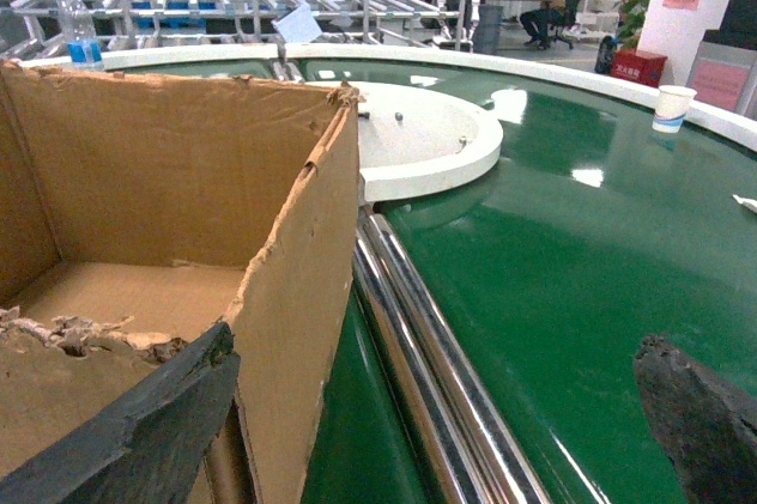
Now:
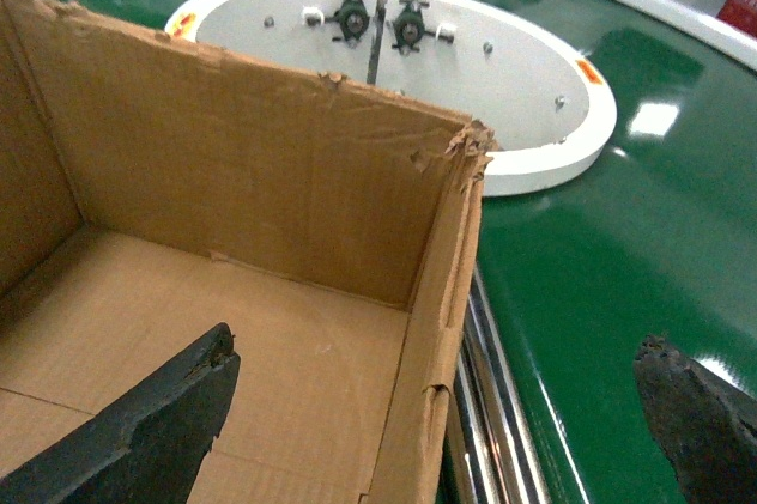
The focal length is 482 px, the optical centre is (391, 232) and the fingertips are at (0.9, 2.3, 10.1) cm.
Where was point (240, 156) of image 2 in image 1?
[185, 158]
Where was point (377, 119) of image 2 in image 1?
[280, 102]
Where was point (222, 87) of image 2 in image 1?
[165, 103]
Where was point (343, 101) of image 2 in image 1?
[253, 93]
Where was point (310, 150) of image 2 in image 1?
[236, 139]
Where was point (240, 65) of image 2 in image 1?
[176, 81]
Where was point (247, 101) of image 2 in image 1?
[185, 109]
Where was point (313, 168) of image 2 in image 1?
[241, 154]
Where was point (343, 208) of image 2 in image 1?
[269, 185]
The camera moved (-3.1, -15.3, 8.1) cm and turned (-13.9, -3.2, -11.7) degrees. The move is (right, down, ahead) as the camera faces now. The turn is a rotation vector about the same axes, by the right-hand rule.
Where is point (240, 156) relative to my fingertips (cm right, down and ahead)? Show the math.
Same point in image 1: (185, 158)
Lens distortion: small
Without the rotation = (185, 158) rotated by (13.9, 3.2, 11.7) degrees = (234, -6)
Disparity in y = -6 - 156 = -162 px
Pixels from centre = -6 - 232 = -238 px
Depth = (focal length × move down - pixels from centre × move ahead) / disparity = (482 × (-15.3) - (-238) × 8.1) / (-162) = (-7374.6 - (-1927.8)) / (-162) = -5446.8 / (-162) = 33.6 cm
Right of the camera = (x - centre x) × depth / focal length = (240 - 391) × 33.6 / 482 = -10.5 cm
Down from the camera = (y - centre y) × depth / focal length = (156 - 232) × 33.6 / 482 = -5.3 cm
Offset = (right, down, depth) - fingertips = (-10.5, -5.3, 33.6) - (0.9, 2.3, 10.1) = (-11.4, -7.6, 23.5) cm
Between the fingers? no
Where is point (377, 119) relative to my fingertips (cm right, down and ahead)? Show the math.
Same point in image 1: (280, 102)
Lens distortion: small
Without the rotation = (280, 102) rotated by (13.9, 3.2, 11.7) degrees = (342, -52)
Disparity in y = -52 - 119 = -171 px
Pixels from centre = -52 - 232 = -284 px
Depth = (focal length × move down - pixels from centre × move ahead) / disparity = (482 × (-15.3) - (-284) × 8.1) / (-171) = (-7374.6 - (-2300.4)) / (-171) = -5074.2 / (-171) = 29.7 cm
Right of the camera = (x - centre x) × depth / focal length = (377 - 391) × 29.7 / 482 = -0.9 cm
Down from the camera = (y - centre y) × depth / focal length = (119 - 232) × 29.7 / 482 = -7.0 cm
Offset = (right, down, depth) - fingertips = (-0.9, -7.0, 29.7) - (0.9, 2.3, 10.1) = (-1.8, -9.3, 19.6) cm
Between the fingers? no
